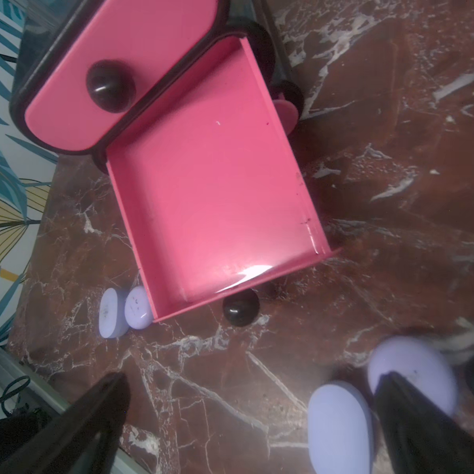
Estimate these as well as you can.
**Question:** how much distance between gripper fingers and the black knob @ (110,84)
**Answer:** 0.19 metres

**Question:** Distance from the jaw tips to the round lilac case @ (403,354) along the approach axis?
**Answer:** 0.06 metres

**Question:** On which side, left or right, of the fingers is the round lilac case @ (403,354)?
**Answer:** right

